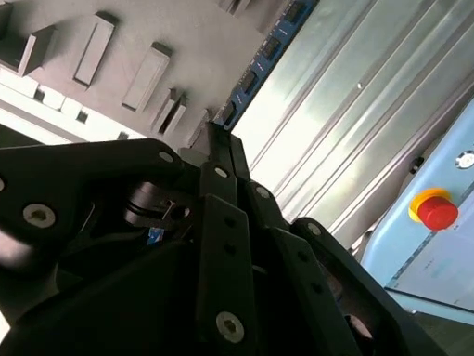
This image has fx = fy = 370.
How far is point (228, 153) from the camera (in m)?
0.147
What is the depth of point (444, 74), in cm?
31.1
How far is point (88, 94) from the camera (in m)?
0.307
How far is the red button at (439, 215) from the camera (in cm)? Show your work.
Real size: about 3.0 cm
Edges: (425, 201), (450, 226)
Size in pixels = sqrt((450 - 425)^2 + (226 - 201)^2) = 35 px
Distance = focal length * real size / size in pixels = 370 * 3.0 / 35 = 31.7 cm
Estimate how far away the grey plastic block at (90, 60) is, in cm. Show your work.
Real size: about 5.6 cm
Edges: (82, 85), (106, 15)
Size in pixels = sqrt((106 - 82)^2 + (85 - 15)^2) = 74 px
Distance = focal length * real size / size in pixels = 370 * 5.6 / 74 = 28.0 cm
